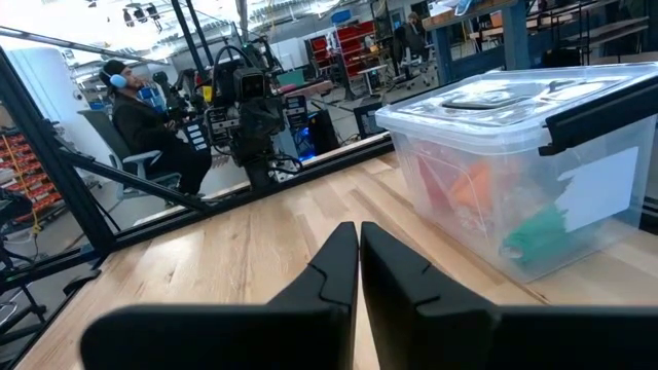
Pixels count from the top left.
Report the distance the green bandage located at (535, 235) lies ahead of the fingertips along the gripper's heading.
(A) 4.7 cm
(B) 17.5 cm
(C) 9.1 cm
B
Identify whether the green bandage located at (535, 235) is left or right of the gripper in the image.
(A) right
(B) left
A
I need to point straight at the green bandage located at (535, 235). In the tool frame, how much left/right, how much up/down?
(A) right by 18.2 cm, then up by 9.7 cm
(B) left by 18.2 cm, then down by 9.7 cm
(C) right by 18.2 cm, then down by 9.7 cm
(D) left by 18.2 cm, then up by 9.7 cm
C
